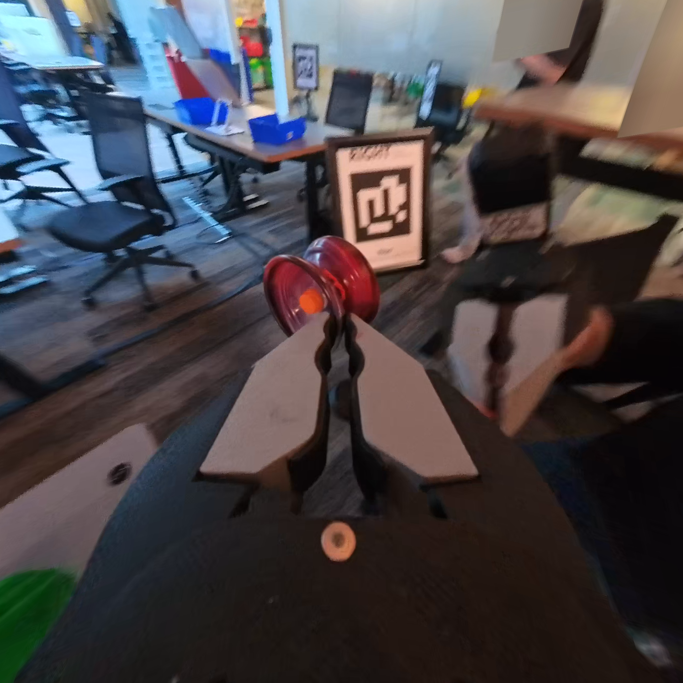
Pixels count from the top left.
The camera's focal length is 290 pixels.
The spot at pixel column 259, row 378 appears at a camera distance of 0.09 m.
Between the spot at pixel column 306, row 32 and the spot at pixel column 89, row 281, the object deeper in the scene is the spot at pixel column 306, row 32.
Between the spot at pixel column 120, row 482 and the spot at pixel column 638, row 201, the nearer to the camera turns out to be the spot at pixel column 120, row 482.
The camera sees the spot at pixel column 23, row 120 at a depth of 2.17 m.
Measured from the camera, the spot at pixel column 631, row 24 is 1.86 m away.
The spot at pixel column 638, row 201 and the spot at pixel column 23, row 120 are 5.89 m apart.
